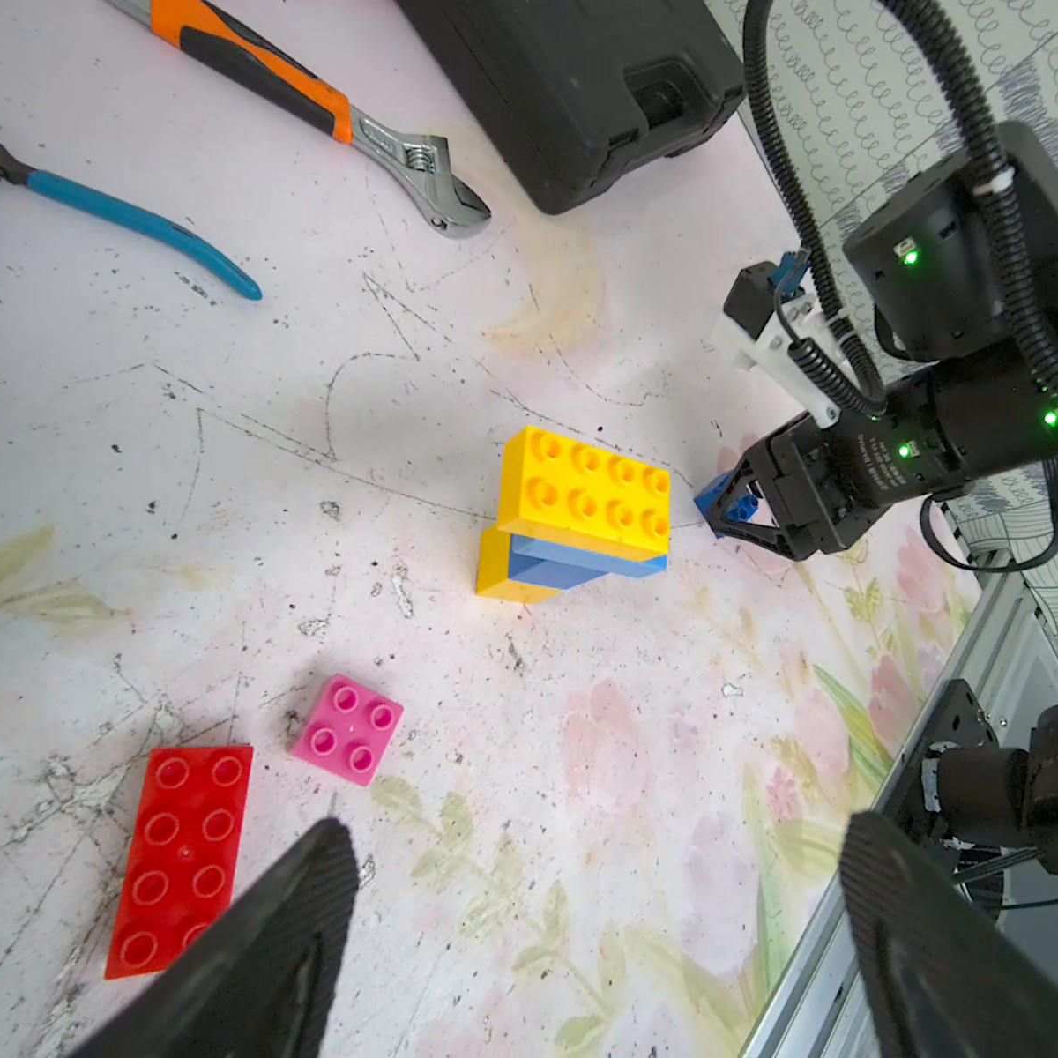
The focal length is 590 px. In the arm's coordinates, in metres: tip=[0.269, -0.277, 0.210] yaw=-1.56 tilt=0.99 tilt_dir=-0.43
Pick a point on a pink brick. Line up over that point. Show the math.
Pink brick: pixel (348, 732)
Spot straight below the gripper: (348, 806)
Error right in the picture ≈ -0.008 m
Error up in the picture ≈ 0.027 m
Picture right, in the arm's axes = (cos(yaw), sin(yaw)) = (cos(-1.56), sin(-1.56)) = (0.011, -1.000)
Picture up, in the arm's axes = (-sin(yaw), cos(yaw)) = (1.000, 0.011)
Move = error right × picture right + error up × picture up = -0.008 × (0.011, -1.000) + 0.027 × (1.000, 0.011) = (0.027, 0.008) m
Target = tip + move = (0.269, -0.277) + (0.027, 0.008) = (0.296, -0.269) m
Length of the move = √(0.027² + 0.008²) = 0.028 m
Lined up before moving (within 0.02 m)? 0.028 ≥ 0.02, so no
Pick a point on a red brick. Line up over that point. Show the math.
Red brick: pixel (182, 859)
Spot straight below the gripper: (348, 806)
Error right in the picture ≈ -0.055 m
Error up in the picture ≈ -0.012 m
Picture right, in the arm's axes = (cos(yaw), sin(yaw)) = (cos(-1.56), sin(-1.56)) = (0.011, -1.000)
Picture up, in the arm's axes = (-sin(yaw), cos(yaw)) = (1.000, 0.011)
Move = error right × picture right + error up × picture up = -0.055 × (0.011, -1.000) + (-0.012) × (1.000, 0.011) = (-0.013, 0.055) m
Target = tip + move = (0.269, -0.277) + (-0.013, 0.055) = (0.256, -0.222) m
Length of the move = √((-0.013)² + 0.055²) = 0.057 m
Lined up before moving (within 0.02 m)? 0.057 ≥ 0.02, so no
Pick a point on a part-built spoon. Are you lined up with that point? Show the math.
Part-built spoon: pixel (584, 513)
Spot straight below the gripper: (348, 806)
Error right in the picture ≈ 0.041 m
Error up in the picture ≈ 0.091 m
Picture right, in the arm's axes = (cos(yaw), sin(yaw)) = (cos(-1.56), sin(-1.56)) = (0.011, -1.000)
Picture up, in the arm's axes = (-sin(yaw), cos(yaw)) = (1.000, 0.011)
Move = error right × picture right + error up × picture up = 0.041 × (0.011, -1.000) + 0.091 × (1.000, 0.011) = (0.091, -0.040) m
Target = tip + move = (0.269, -0.277) + (0.091, -0.040) = (0.360, -0.317) m
Length of the move = √(0.091² + (-0.040)²) = 0.099 m
Lined up (within 0.02 m)? 0.099 ≥ 0.02, so no
